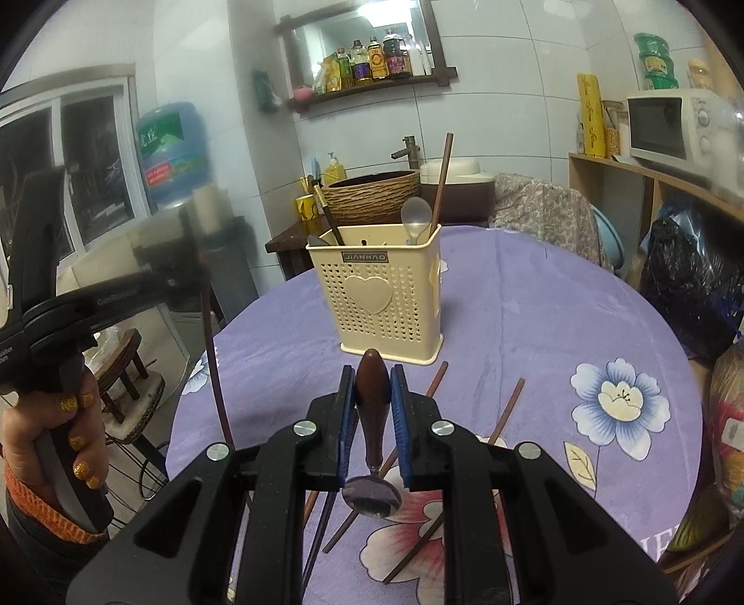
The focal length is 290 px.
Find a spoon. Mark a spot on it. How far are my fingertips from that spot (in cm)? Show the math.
Where the fingertips would meet: pixel (374, 379), depth ≈ 12.9 cm
Spoon: pixel (417, 211), depth ≈ 30.6 cm
Forward = object depth - fingertip depth = 30.6 - 12.9 = 17.7 cm
Right of the fingertips ≈ 4.9 cm
Down from the fingertips ≈ -13.7 cm
Distance = √(forward² + right² + down²) = √(17.7² + 4.9² + (-13.7)²) = 22.9 cm
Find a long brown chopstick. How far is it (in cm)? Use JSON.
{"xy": [424, 538], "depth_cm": 16.5}
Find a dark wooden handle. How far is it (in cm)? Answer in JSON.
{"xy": [373, 381], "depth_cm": 11.4}
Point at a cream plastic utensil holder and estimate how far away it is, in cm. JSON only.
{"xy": [381, 284], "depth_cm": 29.9}
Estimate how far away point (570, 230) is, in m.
0.725
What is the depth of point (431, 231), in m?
0.301
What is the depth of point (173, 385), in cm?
101.6
